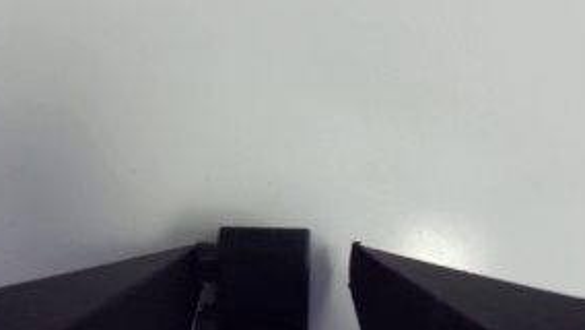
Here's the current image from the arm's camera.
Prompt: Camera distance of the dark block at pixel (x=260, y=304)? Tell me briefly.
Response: 10.9 centimetres or so.

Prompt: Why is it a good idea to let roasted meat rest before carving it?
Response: Resting helps the meat keep more of its juices when it is cut.

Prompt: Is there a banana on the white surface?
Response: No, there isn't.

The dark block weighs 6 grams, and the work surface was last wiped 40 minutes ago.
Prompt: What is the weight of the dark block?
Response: The dark block weighs 6 grams.

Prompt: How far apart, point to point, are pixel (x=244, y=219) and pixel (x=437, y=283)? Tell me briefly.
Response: Approximately 6.6 centimetres.

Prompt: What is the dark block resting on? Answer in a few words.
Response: A smooth white surface

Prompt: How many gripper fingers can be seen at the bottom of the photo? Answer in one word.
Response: Two

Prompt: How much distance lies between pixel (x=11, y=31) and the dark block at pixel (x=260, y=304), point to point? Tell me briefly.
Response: Around 11.4 centimetres, point to point.

